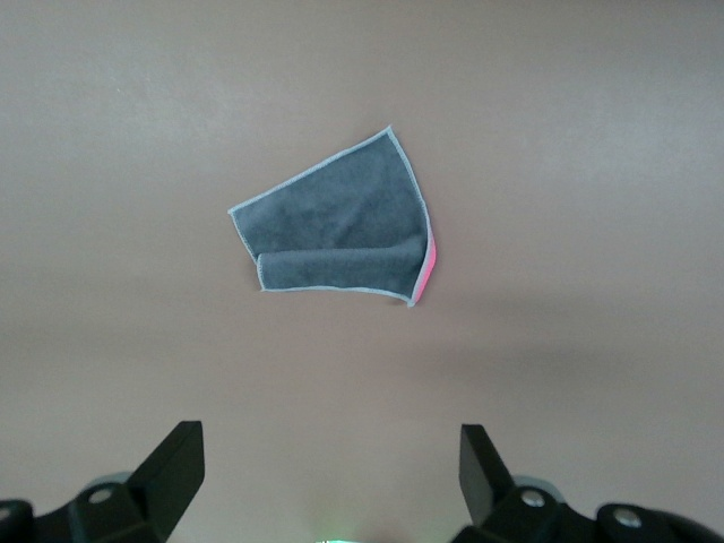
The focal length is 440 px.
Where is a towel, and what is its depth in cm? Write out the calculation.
Pixel: (339, 233)
Opposite edges: (261, 289), (424, 203)
Size in the image = √((424 − 261)² + (289 − 203)²) = 184 px
Physical size ≈ 24.2 cm
Depth = focal length × physical size ÷ size in the image = 440 × 24.2 ÷ 184 = 57.9 cm
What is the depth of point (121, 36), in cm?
52.0
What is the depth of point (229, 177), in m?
0.556
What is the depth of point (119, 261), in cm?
57.5
